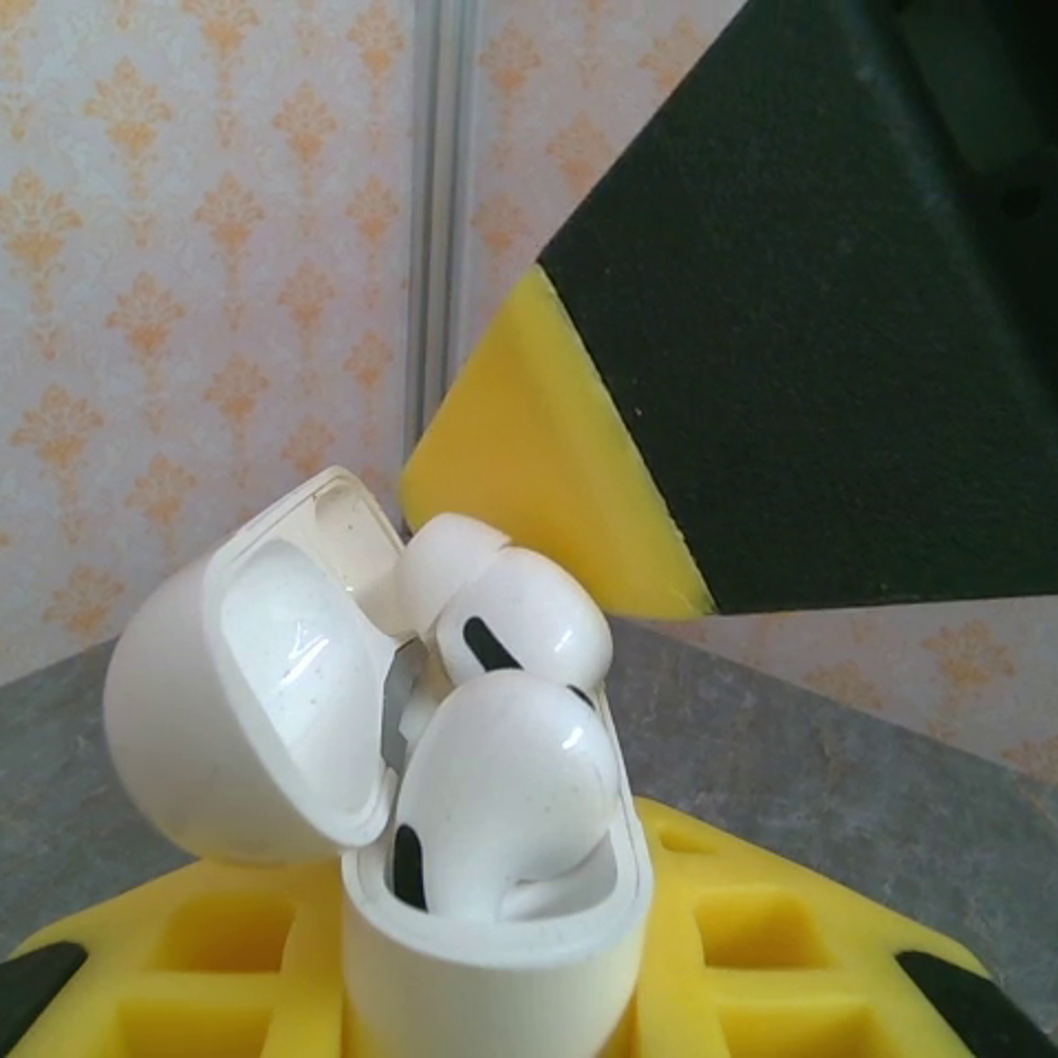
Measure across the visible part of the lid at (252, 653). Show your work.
Physical span ≈ 2.5 cm
Edges: (252, 521), (252, 860)
Span in pixels = 860 - 521 = 339 px
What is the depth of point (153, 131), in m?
0.539
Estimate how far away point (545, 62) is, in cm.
66.2
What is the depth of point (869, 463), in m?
0.070
